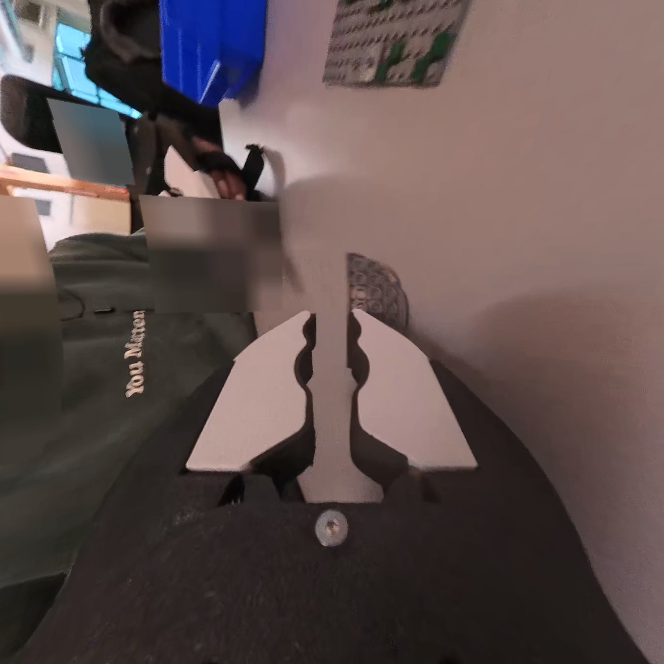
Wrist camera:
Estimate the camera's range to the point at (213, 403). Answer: 7.9 cm.
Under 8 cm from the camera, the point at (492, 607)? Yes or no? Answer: Yes.
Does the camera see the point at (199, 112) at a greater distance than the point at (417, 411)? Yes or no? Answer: Yes.
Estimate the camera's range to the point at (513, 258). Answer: 10.7 cm.
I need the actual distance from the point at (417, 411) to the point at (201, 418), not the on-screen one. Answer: 5.8 cm.
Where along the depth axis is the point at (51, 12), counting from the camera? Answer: 415.5 cm.
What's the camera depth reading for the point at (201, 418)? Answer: 7.4 cm.
